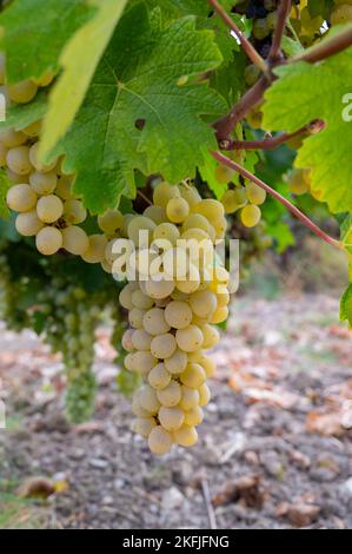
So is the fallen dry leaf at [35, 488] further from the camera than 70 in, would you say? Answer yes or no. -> no
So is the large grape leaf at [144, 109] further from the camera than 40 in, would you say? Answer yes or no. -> no
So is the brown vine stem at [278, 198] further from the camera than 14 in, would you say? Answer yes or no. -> yes
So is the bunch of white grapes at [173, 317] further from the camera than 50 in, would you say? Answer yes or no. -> no
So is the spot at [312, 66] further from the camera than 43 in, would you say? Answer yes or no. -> no
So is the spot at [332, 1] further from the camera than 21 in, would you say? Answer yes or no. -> yes
